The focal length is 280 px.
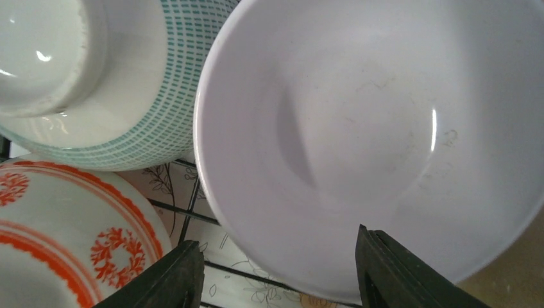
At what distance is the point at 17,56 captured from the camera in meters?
0.073

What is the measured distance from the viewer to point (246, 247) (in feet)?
0.297

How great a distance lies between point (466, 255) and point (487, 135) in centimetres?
4.5

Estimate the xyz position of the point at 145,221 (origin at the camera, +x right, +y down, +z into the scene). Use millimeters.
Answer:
(-62, 32, 134)

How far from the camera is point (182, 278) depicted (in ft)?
0.241

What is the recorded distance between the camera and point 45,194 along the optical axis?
0.114 m

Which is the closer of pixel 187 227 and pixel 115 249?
pixel 115 249

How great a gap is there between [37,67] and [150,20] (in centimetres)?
3.2

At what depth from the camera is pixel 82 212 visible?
0.116m

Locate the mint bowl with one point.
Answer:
(127, 95)

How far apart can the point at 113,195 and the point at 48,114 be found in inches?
2.44

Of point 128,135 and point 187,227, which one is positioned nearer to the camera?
point 128,135

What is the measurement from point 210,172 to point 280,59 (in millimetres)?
53

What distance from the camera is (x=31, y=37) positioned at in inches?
2.77

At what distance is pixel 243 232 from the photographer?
92mm

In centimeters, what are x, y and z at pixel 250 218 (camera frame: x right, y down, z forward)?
(-0.8, 2.2, 9.9)

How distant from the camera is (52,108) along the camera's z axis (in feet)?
0.244

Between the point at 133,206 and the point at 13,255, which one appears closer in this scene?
the point at 13,255
